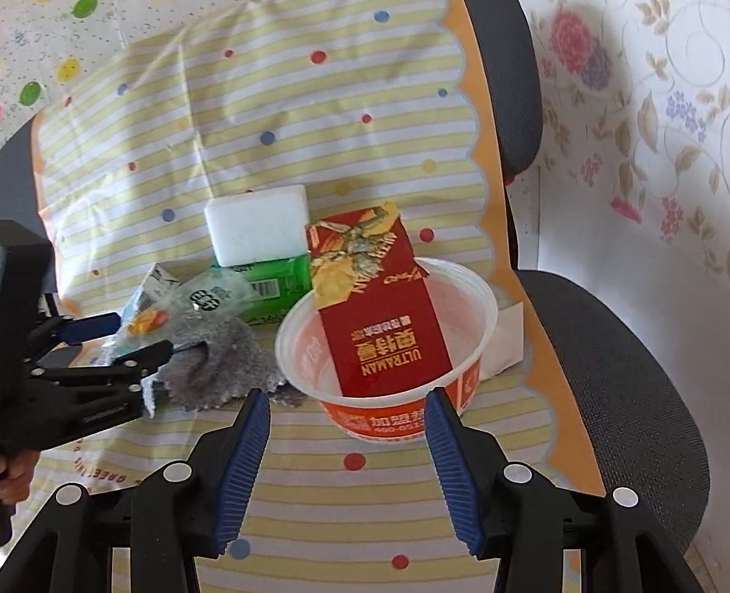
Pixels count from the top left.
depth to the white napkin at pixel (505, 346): 28.4 cm
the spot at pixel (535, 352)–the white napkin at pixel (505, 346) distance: 2.5 cm
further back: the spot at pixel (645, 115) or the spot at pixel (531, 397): the spot at pixel (645, 115)
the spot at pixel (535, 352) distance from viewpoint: 27.8 cm
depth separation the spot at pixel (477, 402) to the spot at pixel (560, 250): 50.5 cm
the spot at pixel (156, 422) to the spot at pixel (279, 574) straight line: 18.6 cm
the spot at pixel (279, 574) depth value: 18.3 cm
